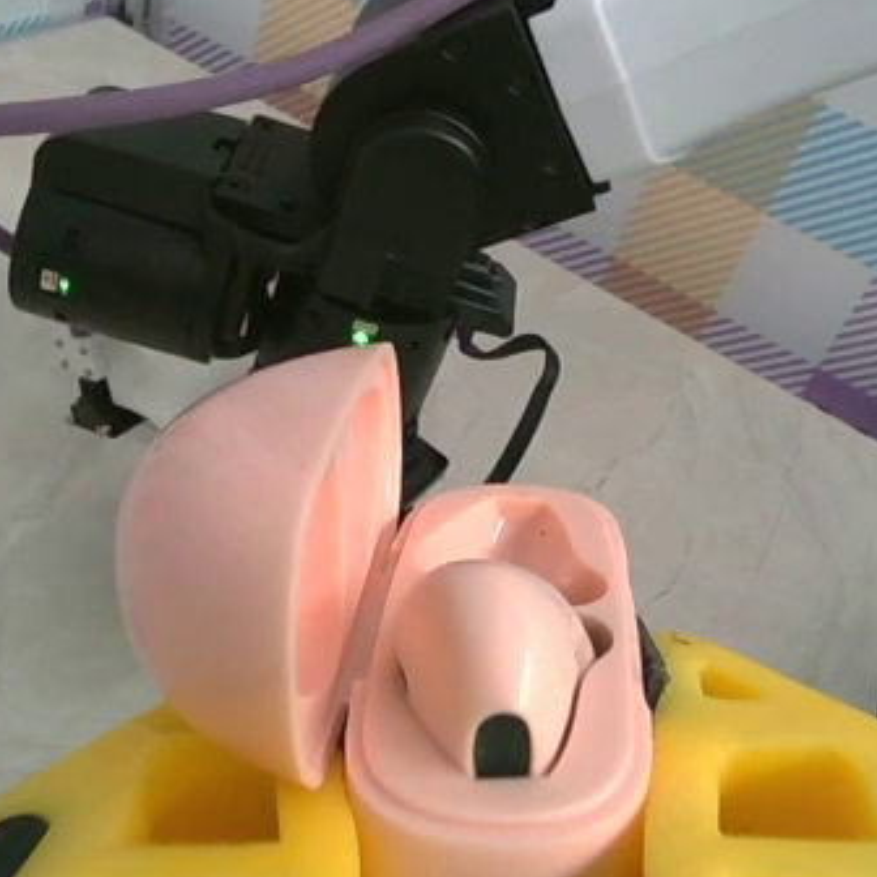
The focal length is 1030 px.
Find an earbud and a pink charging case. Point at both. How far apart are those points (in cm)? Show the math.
Earbud: at (494, 651), depth ≈ 6.3 cm
Pink charging case: at (262, 562), depth ≈ 6.0 cm
Gap across the image ≈ 1.5 cm
Depth gap = 6.3 − 6.0 = 0.3 cm
Total distance = √(gap across the image² + depth gap²) = √(1.5² + 0.3²) = 1.5 cm
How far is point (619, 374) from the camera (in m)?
0.653
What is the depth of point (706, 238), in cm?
76.1
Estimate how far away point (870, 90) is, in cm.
66.6
